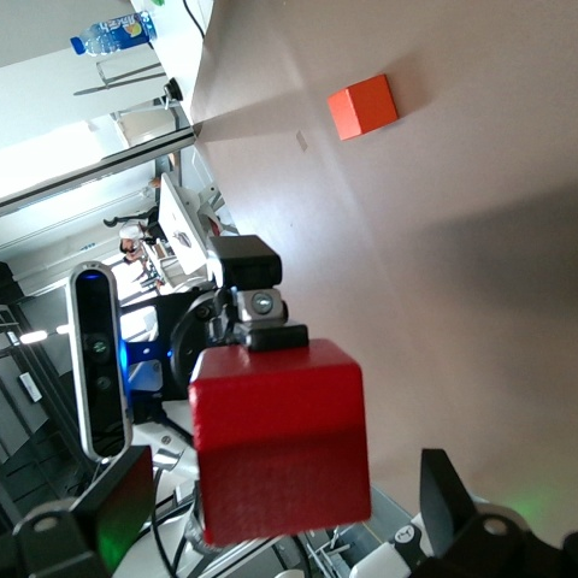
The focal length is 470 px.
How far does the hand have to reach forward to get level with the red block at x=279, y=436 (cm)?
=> About 4.2 cm
